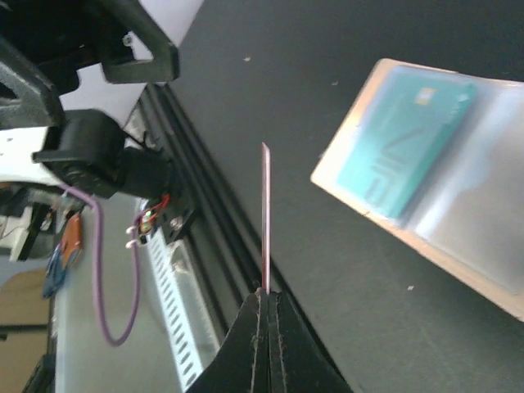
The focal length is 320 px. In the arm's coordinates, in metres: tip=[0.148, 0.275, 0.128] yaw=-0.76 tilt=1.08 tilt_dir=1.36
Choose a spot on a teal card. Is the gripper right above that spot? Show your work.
Teal card: pixel (417, 110)
Where the gripper would land: (423, 318)
Offset right in the image ≈ 0.023 m
Offset up in the image ≈ 0.121 m
Image right, in the arm's axes = (cos(yaw), sin(yaw)) = (cos(-0.76), sin(-0.76)) = (0.725, -0.689)
Image up, in the arm's axes = (-sin(yaw), cos(yaw)) = (0.689, 0.725)
Move = offset right × image right + offset up × image up = 0.023 × (0.725, -0.689) + 0.121 × (0.689, 0.725) = (0.100, 0.072) m
Target = tip + move = (0.148, 0.275) + (0.100, 0.072) = (0.248, 0.347) m
Distance to move = √(0.100² + 0.072²) = 0.123 m
Lined up (within 0.02 m)? 0.123 ≥ 0.02, so no
